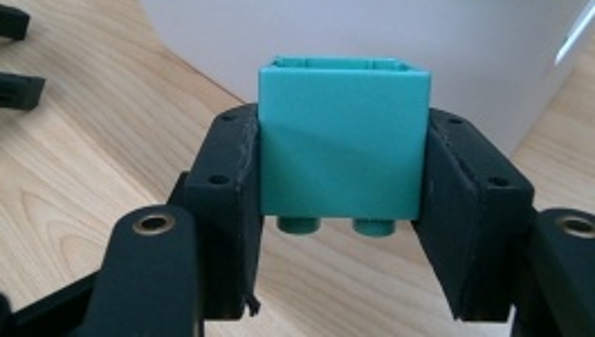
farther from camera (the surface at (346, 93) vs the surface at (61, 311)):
The surface at (346, 93)
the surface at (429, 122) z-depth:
10.0 centimetres
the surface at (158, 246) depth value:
6.9 centimetres
